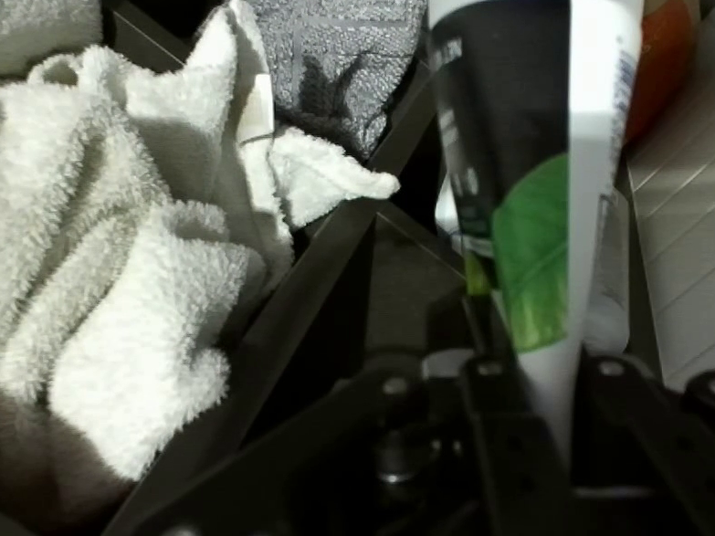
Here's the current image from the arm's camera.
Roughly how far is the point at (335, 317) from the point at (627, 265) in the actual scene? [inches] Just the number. 11.1
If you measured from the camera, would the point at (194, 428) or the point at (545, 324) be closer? point at (545, 324)
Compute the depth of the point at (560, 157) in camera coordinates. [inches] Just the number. 5.2
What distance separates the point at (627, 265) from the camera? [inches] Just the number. 19.7
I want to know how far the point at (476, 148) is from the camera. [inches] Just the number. 5.5
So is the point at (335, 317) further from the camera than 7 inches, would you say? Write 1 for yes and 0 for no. 1
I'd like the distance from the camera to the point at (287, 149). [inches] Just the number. 13.5
